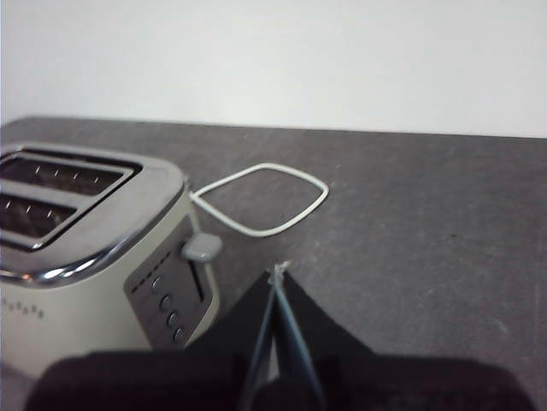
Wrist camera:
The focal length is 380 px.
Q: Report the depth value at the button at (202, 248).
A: Its depth is about 306 mm.
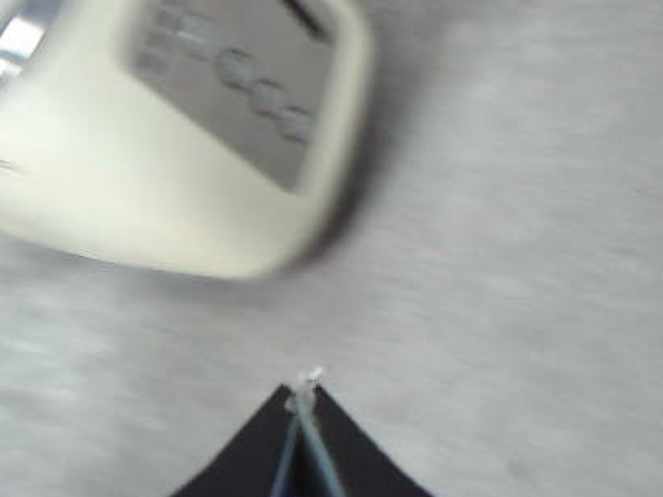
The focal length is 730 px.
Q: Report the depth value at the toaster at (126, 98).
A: Its depth is about 231 mm.
